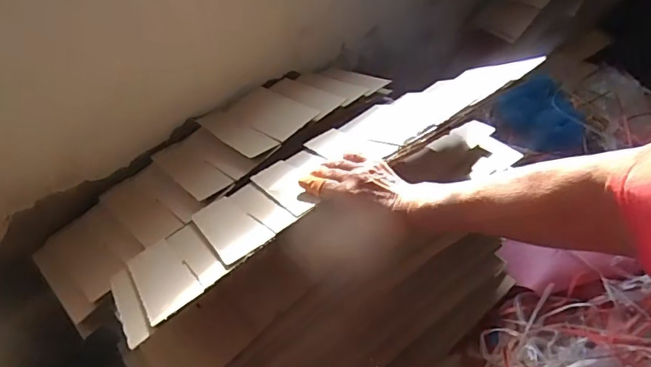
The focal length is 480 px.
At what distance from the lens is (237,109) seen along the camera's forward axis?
2.675 ft

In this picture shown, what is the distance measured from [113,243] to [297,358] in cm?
30.4

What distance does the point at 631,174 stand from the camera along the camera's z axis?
32.4 centimetres

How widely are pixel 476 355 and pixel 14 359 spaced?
0.74 metres

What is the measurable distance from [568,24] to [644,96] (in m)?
0.34

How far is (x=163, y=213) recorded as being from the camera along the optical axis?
69.1 centimetres

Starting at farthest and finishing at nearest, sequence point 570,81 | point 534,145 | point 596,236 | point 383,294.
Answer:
point 570,81
point 534,145
point 383,294
point 596,236

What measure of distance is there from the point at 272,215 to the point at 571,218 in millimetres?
314

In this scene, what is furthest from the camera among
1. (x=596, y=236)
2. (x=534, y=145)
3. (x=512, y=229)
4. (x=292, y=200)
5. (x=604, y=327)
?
(x=534, y=145)

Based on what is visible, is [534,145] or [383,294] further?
[534,145]

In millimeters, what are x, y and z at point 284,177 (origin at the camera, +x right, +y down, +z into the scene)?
(-55, -9, 645)

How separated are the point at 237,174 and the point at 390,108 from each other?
256 millimetres

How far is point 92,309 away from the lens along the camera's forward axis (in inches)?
24.80

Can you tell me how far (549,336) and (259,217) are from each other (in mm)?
578

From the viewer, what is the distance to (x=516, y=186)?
435 mm

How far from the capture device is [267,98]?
837 millimetres

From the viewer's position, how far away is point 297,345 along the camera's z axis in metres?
0.67

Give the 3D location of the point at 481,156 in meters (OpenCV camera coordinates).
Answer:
(0.257, -0.044, 0.797)

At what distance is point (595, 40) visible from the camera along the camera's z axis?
1.46 metres

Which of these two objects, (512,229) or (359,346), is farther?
(359,346)

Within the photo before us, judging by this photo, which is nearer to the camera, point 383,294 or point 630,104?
point 383,294

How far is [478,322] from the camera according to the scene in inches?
34.80

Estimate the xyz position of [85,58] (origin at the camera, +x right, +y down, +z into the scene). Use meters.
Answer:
(-0.345, -0.180, 0.692)
